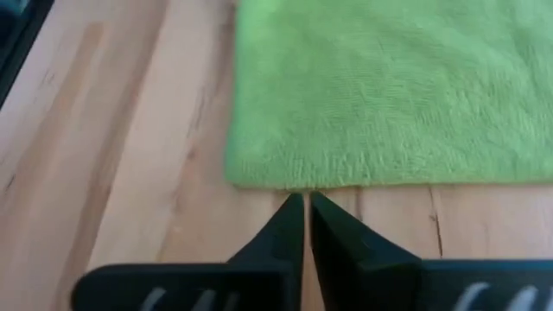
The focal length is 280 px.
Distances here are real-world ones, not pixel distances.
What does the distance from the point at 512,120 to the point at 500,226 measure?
0.052m

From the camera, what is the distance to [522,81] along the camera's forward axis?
0.139 metres

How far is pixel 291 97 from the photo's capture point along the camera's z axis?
15.2 centimetres

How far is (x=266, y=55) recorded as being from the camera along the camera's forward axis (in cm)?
16.3

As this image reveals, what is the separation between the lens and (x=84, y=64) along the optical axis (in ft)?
0.606

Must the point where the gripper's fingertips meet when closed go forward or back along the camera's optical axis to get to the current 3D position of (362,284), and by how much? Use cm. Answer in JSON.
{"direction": "back", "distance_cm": 5.4}

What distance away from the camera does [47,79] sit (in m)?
0.184

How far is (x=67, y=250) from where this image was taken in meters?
0.142

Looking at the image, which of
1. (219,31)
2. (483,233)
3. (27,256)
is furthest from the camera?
(219,31)

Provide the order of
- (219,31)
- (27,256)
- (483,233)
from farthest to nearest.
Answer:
(219,31) > (27,256) > (483,233)

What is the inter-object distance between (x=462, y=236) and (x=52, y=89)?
248mm

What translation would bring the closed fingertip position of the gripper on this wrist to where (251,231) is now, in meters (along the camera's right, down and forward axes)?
(-0.023, 0.017, 0.024)

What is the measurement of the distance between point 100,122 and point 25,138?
0.161ft

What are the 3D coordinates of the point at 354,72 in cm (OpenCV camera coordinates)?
(4.1, -4.6, 15.2)

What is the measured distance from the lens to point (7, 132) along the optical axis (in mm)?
173

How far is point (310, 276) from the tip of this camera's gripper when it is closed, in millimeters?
36

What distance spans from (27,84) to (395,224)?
0.241m

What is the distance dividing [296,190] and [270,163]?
0.018m

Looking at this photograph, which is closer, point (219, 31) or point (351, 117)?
point (351, 117)

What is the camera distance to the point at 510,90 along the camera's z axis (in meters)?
0.138

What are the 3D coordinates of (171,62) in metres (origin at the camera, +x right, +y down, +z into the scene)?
(-0.068, -0.059, 0.176)

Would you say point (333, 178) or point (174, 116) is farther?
point (174, 116)

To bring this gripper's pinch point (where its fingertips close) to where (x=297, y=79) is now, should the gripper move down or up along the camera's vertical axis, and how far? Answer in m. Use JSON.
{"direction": "up", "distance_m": 0.061}

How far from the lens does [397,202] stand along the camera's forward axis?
12.9 cm

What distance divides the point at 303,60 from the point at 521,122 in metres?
0.112

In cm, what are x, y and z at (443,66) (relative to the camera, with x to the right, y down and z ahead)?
(8.7, -4.7, 14.7)

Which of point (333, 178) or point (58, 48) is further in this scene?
point (58, 48)
